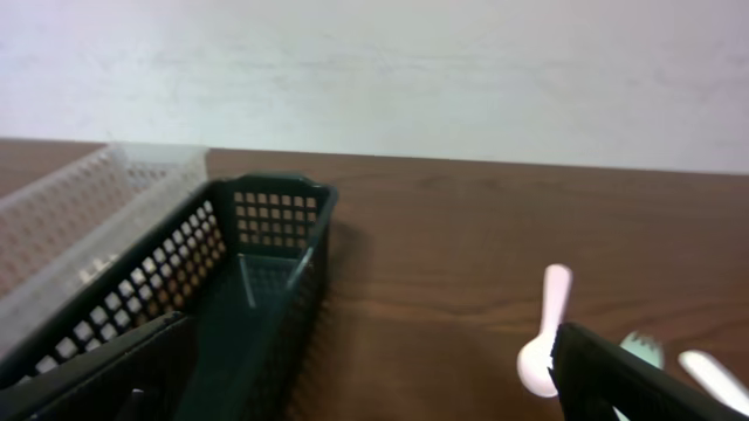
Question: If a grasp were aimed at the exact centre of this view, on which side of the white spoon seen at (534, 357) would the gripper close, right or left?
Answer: left

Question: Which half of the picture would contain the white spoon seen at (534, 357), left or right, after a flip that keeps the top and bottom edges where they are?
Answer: left

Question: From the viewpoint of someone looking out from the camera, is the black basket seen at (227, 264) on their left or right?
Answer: left

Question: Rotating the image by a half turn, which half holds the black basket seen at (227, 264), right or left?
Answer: right

